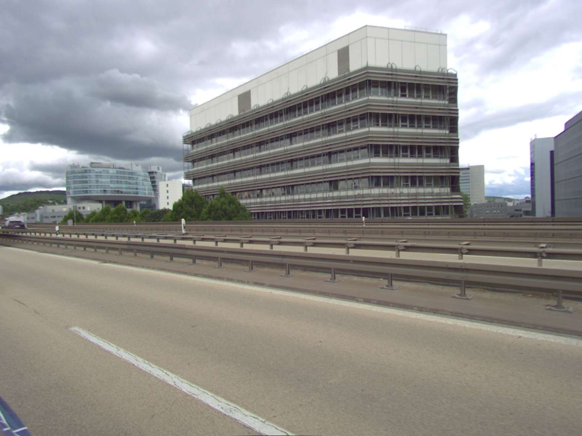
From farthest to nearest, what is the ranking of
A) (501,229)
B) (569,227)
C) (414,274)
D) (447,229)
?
1. (447,229)
2. (501,229)
3. (569,227)
4. (414,274)

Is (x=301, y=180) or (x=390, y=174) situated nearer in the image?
(x=390, y=174)

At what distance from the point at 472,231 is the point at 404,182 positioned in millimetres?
34489

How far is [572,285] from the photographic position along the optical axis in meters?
5.12

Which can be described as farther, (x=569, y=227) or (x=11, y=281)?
(x=569, y=227)

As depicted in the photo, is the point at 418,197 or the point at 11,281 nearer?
the point at 11,281

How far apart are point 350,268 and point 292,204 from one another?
53.0 m

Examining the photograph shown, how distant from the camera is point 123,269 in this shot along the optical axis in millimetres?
11613

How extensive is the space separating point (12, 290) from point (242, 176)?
65259mm

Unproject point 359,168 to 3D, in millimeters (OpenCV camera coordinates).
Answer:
(9596, -6696, 50845)

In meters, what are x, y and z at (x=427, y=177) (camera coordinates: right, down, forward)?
(20.09, -5.78, 54.26)

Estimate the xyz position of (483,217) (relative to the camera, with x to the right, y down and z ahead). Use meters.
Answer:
(10.43, -0.02, 20.05)

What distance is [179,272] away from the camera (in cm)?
1037

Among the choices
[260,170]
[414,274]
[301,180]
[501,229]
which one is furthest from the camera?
[260,170]

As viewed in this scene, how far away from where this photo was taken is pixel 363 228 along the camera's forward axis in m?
23.3

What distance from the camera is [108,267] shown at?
12.2 metres

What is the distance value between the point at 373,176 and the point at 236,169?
103ft

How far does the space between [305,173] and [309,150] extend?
3.49 metres

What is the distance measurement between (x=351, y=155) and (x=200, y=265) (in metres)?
44.6

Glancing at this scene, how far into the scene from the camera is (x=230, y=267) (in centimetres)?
1061

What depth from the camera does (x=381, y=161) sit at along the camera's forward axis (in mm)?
51529

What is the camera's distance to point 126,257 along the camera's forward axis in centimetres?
1437

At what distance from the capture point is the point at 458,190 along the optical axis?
5768 cm
